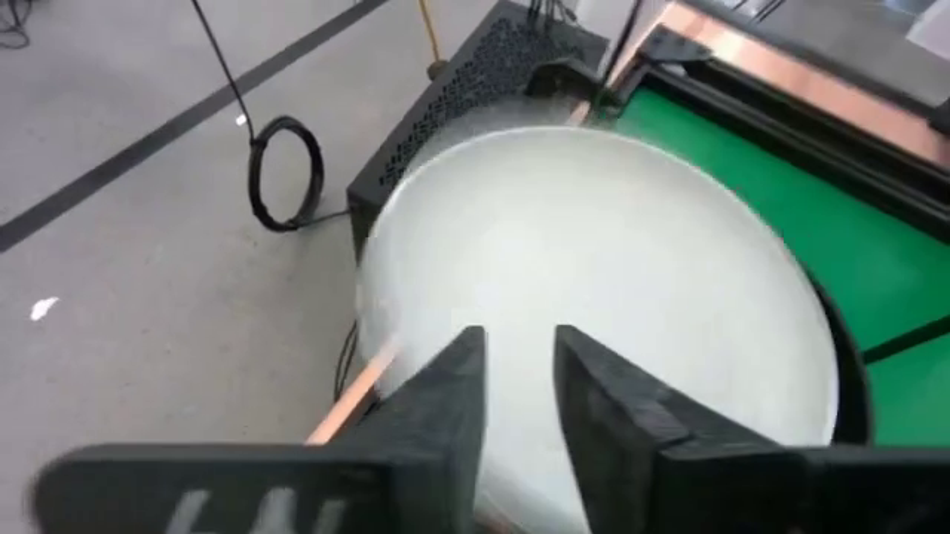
### can u tell if the white plate at x=594, y=297 is left or right of gripper
right

### Give the along-axis distance from the fingertip plane to the white plate at x=594, y=297. (Unit: cm)
12.8cm

